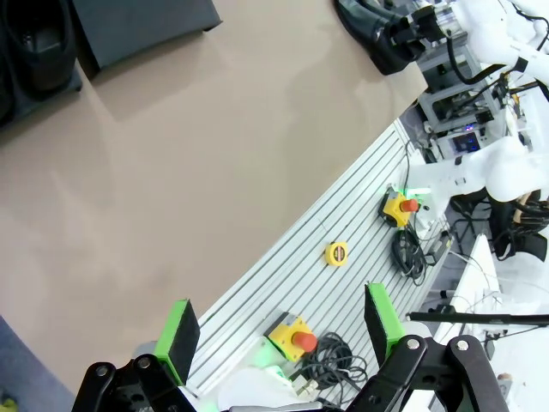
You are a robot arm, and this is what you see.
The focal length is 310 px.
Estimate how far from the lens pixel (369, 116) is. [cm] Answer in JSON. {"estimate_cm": 69.6}
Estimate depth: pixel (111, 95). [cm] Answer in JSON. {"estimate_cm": 38.7}
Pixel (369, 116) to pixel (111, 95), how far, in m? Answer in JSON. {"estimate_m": 0.557}
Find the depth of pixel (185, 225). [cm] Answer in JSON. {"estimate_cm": 43.6}
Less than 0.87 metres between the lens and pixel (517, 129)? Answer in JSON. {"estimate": false}
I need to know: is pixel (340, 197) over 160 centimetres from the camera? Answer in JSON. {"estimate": false}
